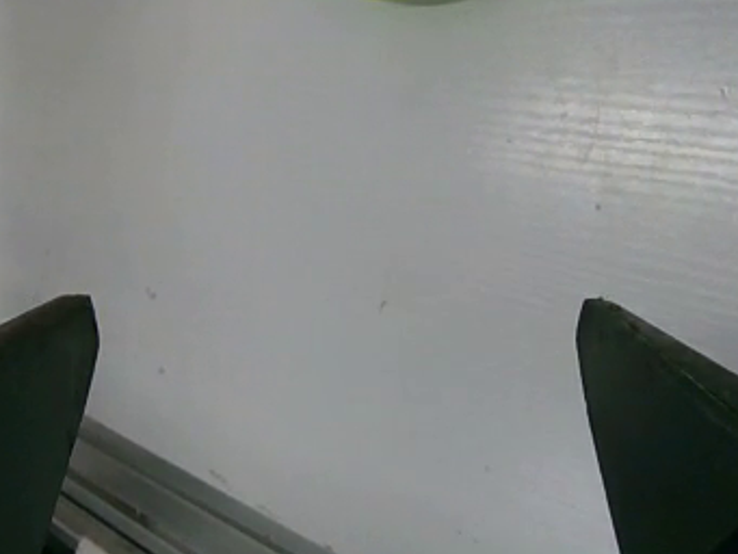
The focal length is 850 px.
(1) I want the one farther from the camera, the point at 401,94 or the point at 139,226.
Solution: point at 139,226
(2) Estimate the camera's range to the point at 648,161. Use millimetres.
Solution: 257
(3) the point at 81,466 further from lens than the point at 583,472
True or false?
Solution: true
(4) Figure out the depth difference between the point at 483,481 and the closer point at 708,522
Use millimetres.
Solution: 212
